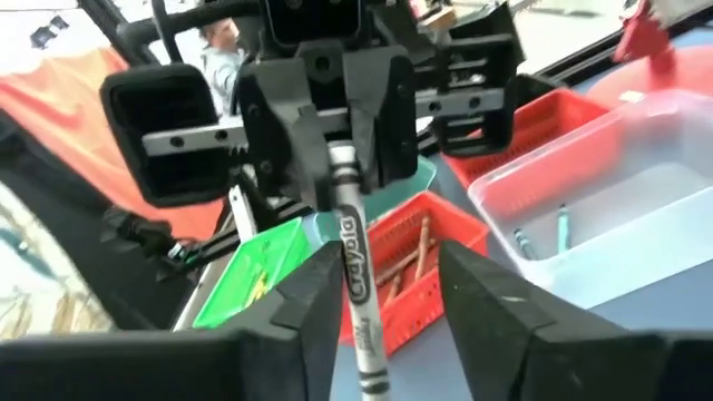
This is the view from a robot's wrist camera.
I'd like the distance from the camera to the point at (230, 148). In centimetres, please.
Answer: Approximately 17.8 cm.
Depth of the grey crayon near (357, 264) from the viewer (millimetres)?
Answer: 110 mm from the camera.
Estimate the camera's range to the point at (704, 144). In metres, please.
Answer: Estimated at 0.290 m.
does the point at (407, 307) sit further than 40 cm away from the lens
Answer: no
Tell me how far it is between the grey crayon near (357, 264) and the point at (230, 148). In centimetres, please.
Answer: It's about 10.3 cm.
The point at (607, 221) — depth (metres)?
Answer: Close to 0.310 m.
